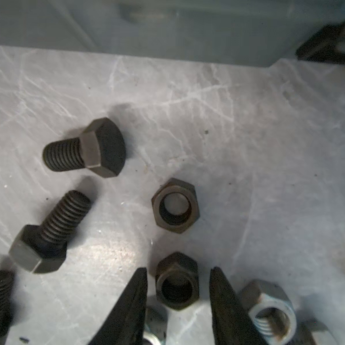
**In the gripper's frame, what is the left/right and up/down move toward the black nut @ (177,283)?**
right 0.1 cm, then down 0.5 cm

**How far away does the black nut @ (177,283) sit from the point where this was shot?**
9.7 cm

